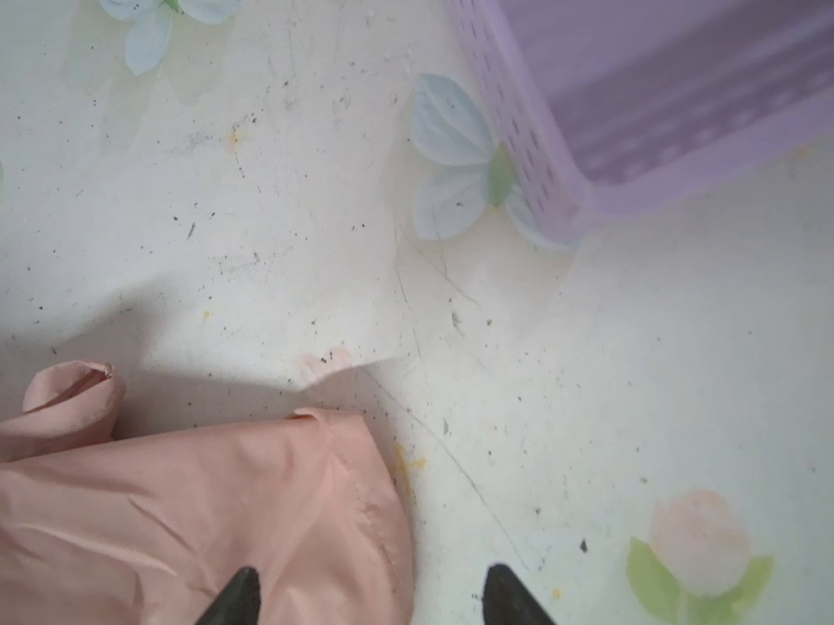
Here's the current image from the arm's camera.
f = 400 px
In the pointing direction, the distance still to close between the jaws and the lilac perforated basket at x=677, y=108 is 0.150 meters.
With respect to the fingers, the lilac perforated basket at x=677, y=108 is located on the right.
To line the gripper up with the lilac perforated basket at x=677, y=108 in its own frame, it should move 0.144 meters right and 0.101 meters up.
